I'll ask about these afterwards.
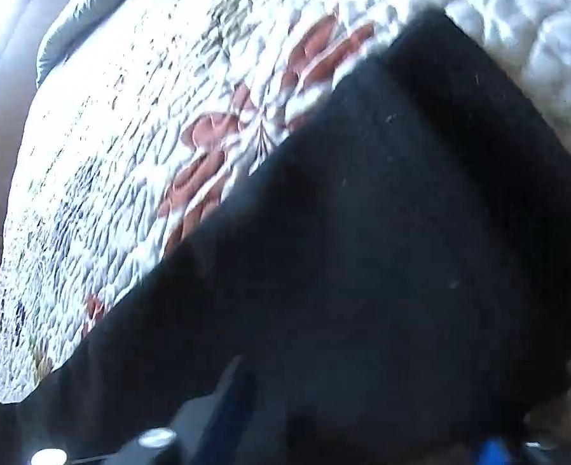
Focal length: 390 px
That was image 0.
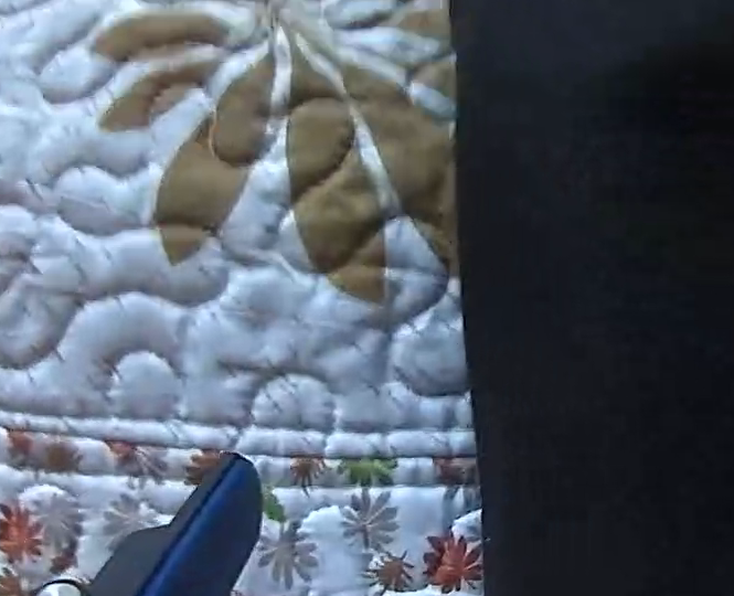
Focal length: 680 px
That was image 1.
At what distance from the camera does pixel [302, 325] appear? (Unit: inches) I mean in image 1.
~5.8 inches

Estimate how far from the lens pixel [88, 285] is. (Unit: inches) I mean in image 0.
~11.0 inches

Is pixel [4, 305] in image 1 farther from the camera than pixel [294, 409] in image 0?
yes

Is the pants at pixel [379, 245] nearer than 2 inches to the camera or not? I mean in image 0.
no

